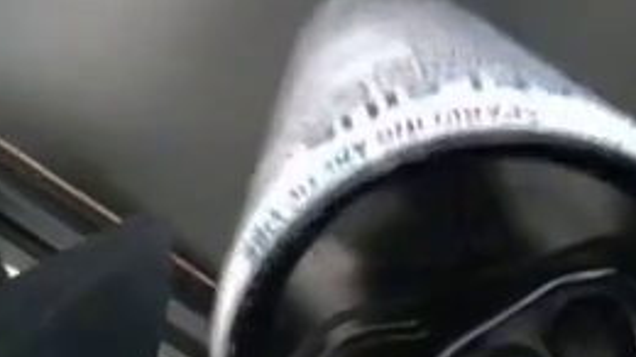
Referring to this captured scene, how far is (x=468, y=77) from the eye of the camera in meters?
0.080

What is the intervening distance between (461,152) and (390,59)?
0.031m

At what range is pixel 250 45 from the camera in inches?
8.90

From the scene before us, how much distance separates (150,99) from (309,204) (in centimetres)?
16.8

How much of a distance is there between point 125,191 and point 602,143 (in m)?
0.192

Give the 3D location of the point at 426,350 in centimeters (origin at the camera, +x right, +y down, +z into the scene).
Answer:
(1.0, 1.6, 7.6)

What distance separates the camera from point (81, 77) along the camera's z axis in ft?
0.755

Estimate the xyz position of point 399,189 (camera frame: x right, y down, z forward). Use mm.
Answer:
(8, 1, 73)

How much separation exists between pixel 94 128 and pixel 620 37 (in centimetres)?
15.6

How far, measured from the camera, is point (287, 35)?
0.737 feet

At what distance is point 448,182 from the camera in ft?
0.239

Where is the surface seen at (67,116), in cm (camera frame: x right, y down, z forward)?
(-7.3, -1.9, 23.4)

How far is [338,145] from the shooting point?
2.98 inches

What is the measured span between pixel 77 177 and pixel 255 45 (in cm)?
6.7

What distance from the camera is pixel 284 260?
75mm

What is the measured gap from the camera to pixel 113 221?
0.242m

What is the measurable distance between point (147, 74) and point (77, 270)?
15.0cm

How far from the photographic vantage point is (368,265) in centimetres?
7.5
